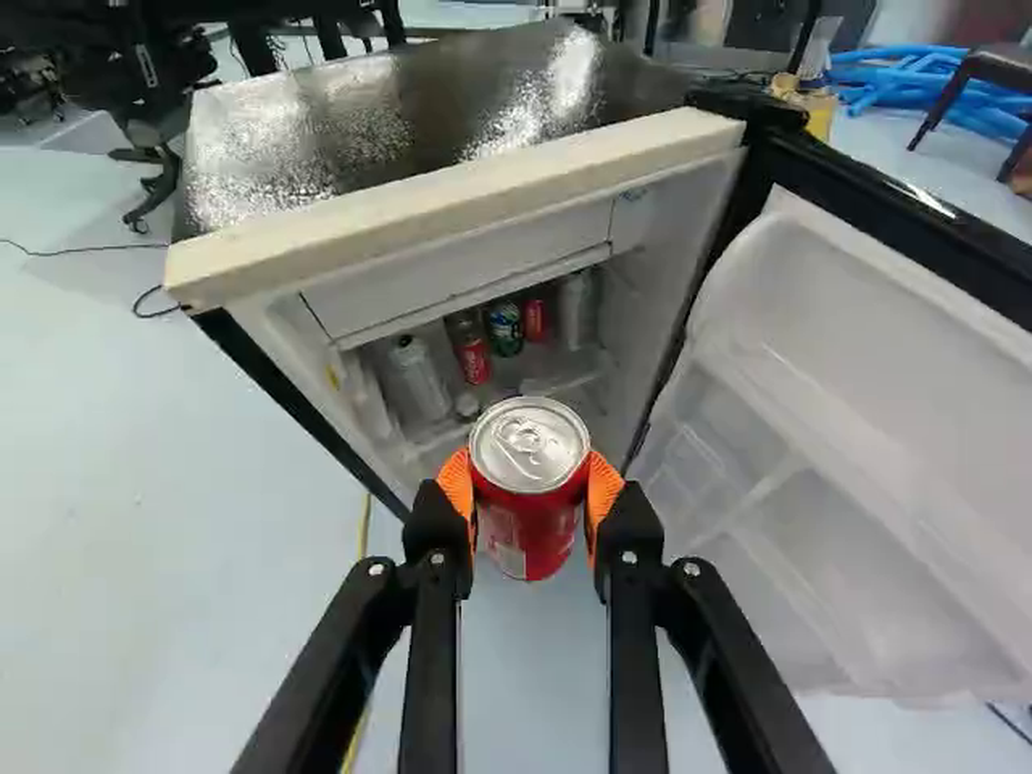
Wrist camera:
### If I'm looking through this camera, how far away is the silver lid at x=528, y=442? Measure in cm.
16.9 centimetres

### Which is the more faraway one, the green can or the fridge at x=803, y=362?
the green can

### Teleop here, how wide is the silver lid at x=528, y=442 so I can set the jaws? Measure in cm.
5.2 centimetres

